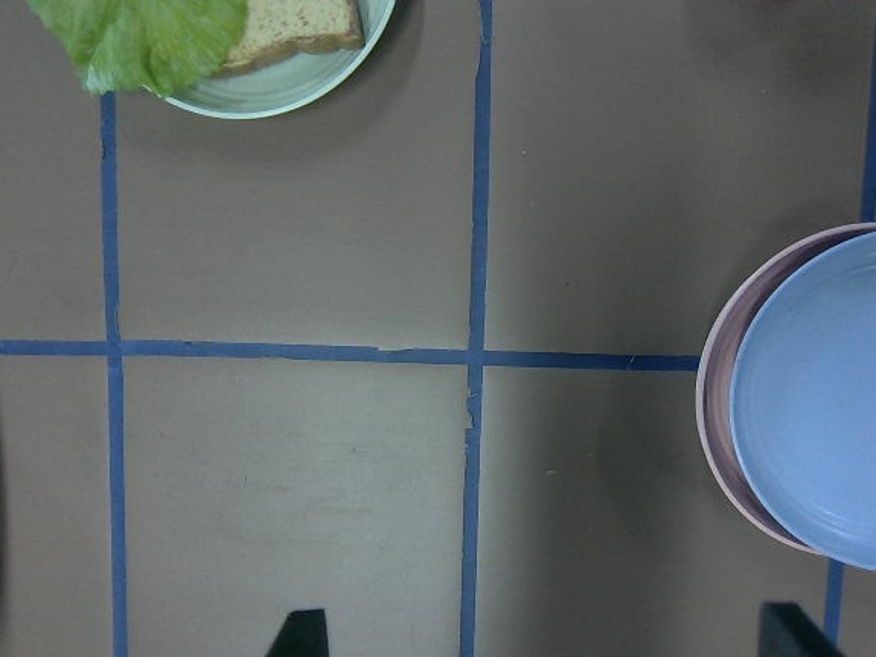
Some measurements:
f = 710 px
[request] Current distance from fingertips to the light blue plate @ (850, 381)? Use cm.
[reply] 35.8 centimetres
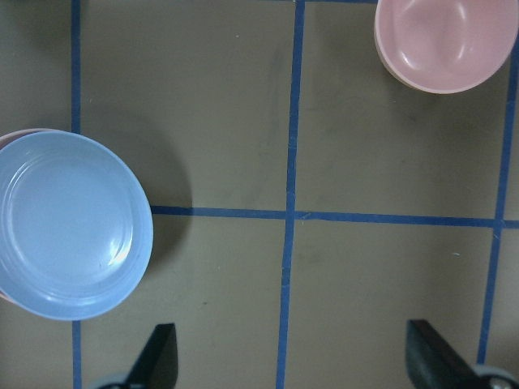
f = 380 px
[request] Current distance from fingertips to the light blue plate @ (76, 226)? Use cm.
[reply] 35.1 centimetres
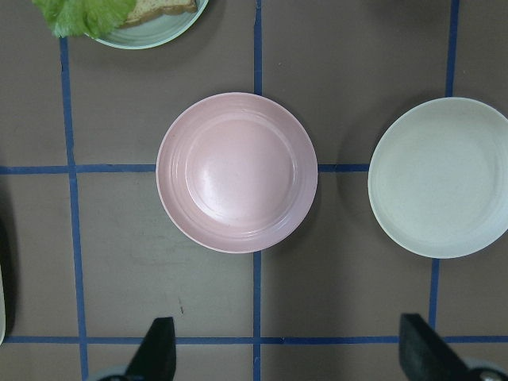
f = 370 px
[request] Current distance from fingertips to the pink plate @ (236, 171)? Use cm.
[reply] 33.4 centimetres
